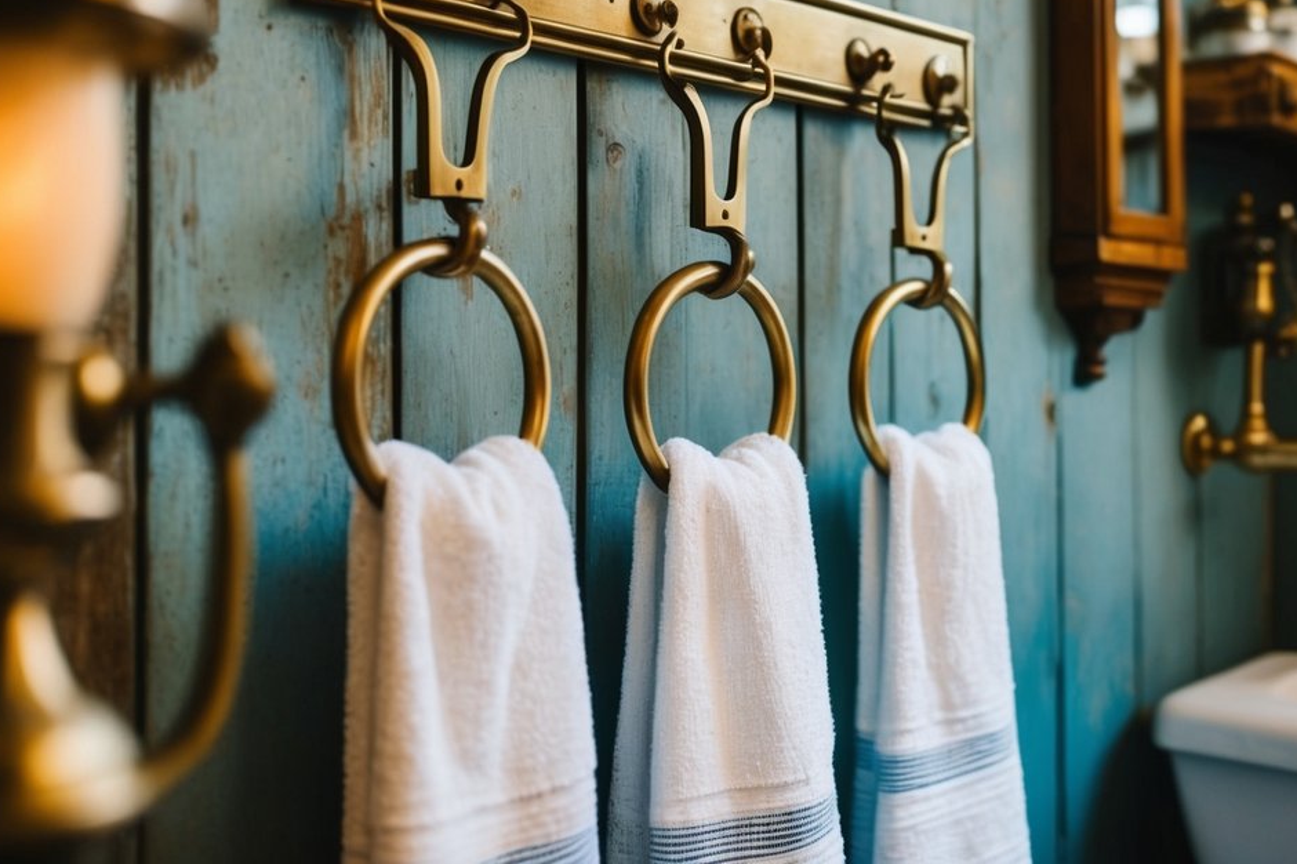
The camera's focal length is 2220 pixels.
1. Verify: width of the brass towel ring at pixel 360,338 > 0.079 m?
yes
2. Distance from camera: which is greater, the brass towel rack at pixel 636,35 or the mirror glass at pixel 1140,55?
the mirror glass
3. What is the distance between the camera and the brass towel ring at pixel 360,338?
1.20 m
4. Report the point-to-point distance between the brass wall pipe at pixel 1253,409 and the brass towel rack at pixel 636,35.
0.98 m
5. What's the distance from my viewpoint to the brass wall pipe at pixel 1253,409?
2.18 m
